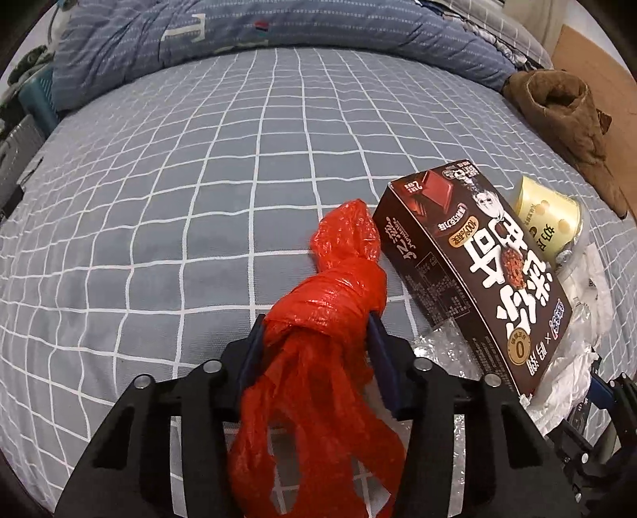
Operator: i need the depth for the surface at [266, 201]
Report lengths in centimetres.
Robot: 17.8 cm
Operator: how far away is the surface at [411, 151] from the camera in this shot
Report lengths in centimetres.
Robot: 22.8 cm
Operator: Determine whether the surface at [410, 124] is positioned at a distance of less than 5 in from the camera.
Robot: no
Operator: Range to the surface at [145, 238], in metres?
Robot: 0.155 m
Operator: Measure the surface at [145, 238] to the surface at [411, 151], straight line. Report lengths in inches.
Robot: 10.3 in
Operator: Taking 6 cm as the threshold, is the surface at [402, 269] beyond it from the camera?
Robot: yes
